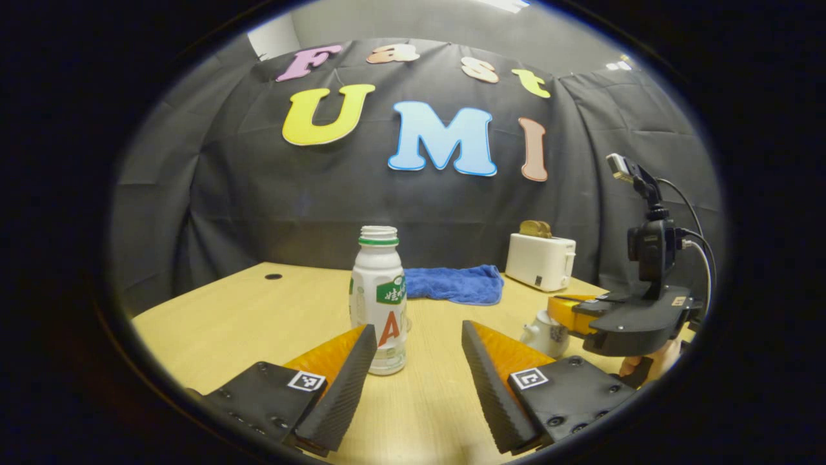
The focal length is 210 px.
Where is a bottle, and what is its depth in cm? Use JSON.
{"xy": [377, 281], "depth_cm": 19.4}
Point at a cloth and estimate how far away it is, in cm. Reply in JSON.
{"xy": [468, 286], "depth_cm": 52.1}
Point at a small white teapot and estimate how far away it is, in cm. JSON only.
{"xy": [546, 338], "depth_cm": 20.7}
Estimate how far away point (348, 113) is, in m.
0.587
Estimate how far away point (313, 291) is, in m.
0.472
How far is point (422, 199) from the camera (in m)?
0.652
